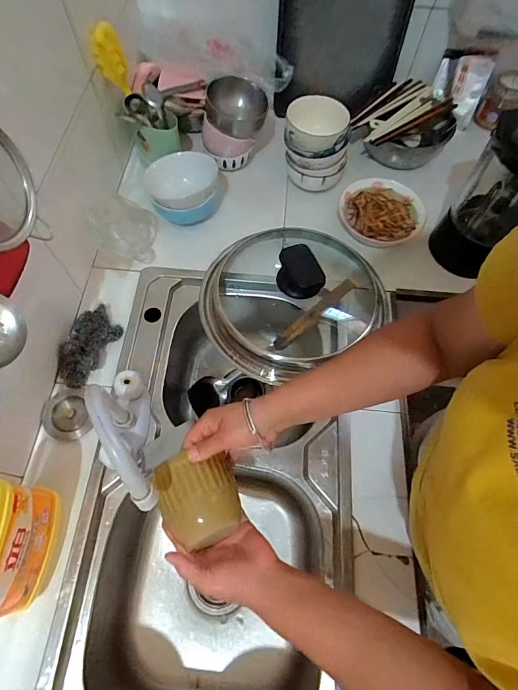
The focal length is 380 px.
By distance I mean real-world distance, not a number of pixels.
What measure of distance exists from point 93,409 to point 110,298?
1.282ft

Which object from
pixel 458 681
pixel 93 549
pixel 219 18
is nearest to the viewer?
pixel 458 681

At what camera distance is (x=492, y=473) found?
28.9cm

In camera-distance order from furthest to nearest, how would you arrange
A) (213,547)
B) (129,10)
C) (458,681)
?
(129,10) > (213,547) > (458,681)

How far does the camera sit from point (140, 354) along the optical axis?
0.679 m

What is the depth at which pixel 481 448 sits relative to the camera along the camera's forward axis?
0.991ft

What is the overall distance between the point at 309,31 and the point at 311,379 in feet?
2.923

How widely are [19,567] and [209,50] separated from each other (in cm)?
99.3

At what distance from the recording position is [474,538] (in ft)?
0.957

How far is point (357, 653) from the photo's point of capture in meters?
0.331

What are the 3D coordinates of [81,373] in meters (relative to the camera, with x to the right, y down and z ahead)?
(-0.304, 0.049, 0.653)

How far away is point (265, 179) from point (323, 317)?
0.355 metres

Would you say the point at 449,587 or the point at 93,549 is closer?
the point at 449,587

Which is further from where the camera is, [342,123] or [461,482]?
[342,123]

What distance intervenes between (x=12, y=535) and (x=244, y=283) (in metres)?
0.516

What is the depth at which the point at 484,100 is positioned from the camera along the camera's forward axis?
3.025ft

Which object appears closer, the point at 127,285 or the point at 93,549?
the point at 93,549

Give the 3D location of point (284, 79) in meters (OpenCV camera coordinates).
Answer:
(0.057, -0.589, 0.847)

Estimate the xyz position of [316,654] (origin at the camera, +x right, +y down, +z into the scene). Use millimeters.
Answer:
(54, 290, 358)

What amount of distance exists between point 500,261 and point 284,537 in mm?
586

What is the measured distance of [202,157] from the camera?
2.488 ft

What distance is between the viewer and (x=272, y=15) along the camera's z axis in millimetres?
872

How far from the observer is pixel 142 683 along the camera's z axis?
58.8 centimetres
